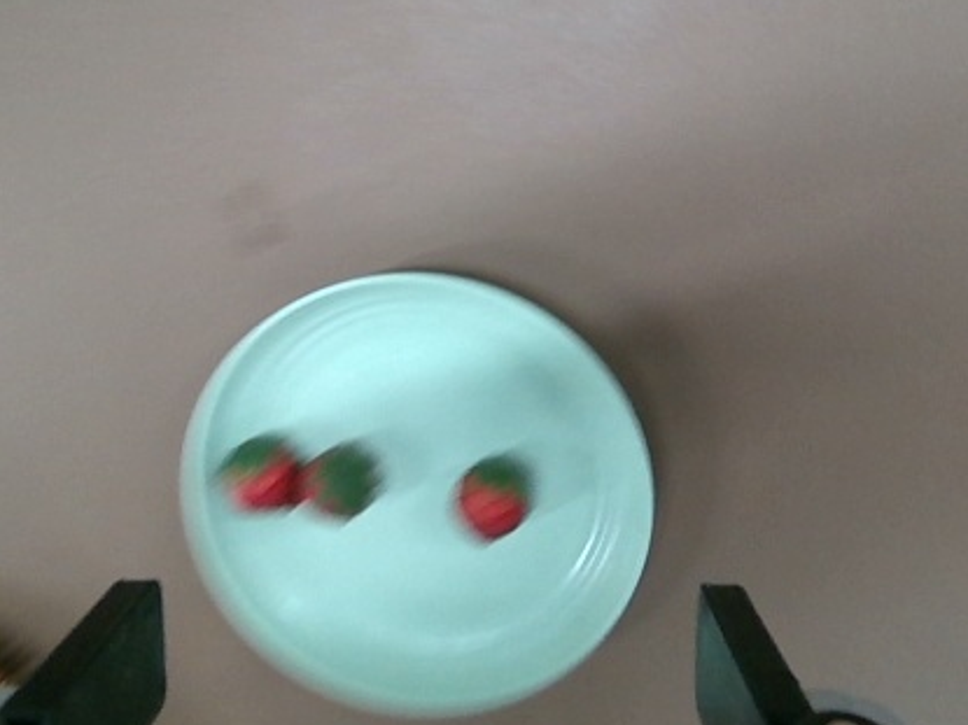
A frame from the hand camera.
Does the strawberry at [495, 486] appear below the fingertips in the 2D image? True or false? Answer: False.
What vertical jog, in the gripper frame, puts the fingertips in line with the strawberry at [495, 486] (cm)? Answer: Shift 5.1 centimetres down.
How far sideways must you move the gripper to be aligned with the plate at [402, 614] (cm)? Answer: That's 3.0 centimetres left.
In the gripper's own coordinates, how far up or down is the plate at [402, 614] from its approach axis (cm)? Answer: It's 11.8 centimetres down in the gripper's frame.
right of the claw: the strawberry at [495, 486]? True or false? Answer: true
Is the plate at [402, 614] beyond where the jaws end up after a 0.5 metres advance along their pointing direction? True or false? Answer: false
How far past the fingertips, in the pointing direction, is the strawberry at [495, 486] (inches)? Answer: Close to 8.3 inches.
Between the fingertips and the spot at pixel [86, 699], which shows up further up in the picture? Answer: In the picture, the fingertips appear further up.
